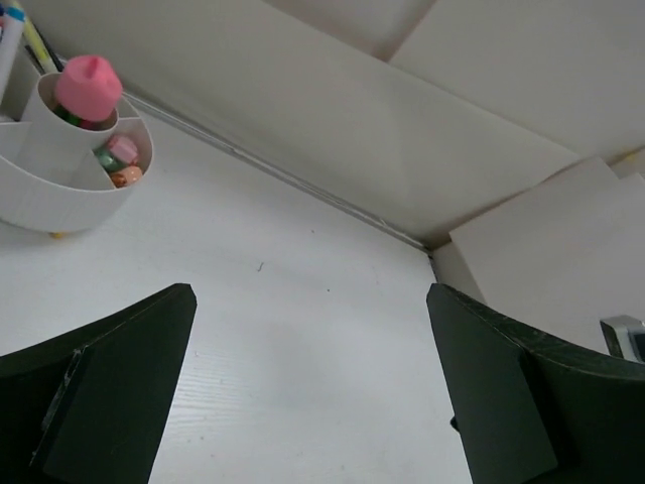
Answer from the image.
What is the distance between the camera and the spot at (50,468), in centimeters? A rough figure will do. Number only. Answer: 7
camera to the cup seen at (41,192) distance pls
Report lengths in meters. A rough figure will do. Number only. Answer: 0.31
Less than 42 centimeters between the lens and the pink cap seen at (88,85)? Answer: Yes
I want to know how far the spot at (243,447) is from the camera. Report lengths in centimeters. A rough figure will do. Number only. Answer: 41
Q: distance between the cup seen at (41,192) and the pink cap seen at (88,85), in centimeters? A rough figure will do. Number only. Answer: 9
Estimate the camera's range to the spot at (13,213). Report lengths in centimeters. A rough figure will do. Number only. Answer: 32
